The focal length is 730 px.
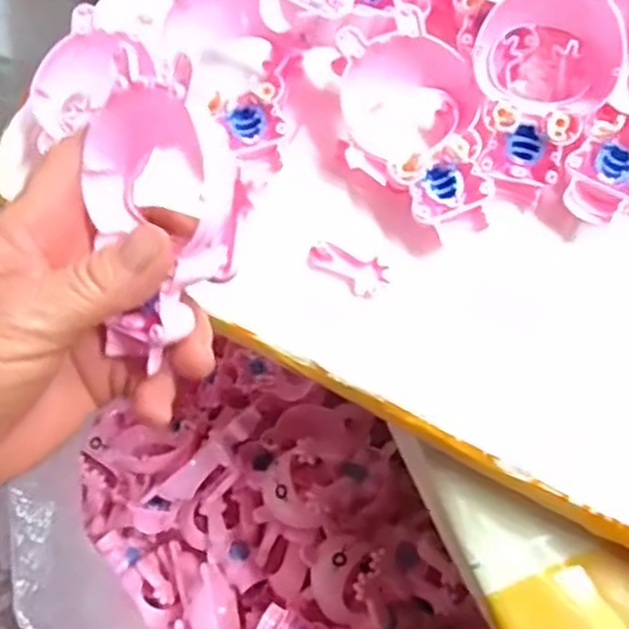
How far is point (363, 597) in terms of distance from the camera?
48.1cm

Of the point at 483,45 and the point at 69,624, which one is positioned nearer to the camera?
the point at 483,45

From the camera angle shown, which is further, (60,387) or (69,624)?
(69,624)

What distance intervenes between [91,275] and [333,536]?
35.3 centimetres

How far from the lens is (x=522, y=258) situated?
330 mm

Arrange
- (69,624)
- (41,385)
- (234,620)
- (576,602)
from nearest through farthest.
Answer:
(41,385) → (576,602) → (69,624) → (234,620)

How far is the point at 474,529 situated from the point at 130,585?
328mm

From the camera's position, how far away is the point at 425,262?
33.0cm

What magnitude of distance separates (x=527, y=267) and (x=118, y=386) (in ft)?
0.610

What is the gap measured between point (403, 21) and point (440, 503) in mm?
218

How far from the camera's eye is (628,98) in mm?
325

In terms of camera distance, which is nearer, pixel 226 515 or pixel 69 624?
pixel 69 624

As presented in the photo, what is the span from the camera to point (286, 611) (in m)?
0.494

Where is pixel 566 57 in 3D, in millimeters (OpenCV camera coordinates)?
(115, -118, 330)

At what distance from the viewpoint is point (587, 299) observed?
1.064 ft

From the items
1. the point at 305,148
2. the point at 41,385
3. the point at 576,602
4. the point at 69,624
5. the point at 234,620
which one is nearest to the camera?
the point at 41,385

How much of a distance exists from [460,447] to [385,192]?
4.84 inches

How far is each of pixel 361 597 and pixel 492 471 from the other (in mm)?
228

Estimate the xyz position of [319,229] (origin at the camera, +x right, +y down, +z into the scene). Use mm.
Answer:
(3, -40, 337)

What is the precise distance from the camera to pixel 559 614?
0.990 ft

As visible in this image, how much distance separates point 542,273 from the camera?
32.8cm

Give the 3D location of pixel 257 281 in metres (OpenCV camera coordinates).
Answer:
(-0.025, -0.015, 0.327)

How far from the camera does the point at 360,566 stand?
49.2 centimetres
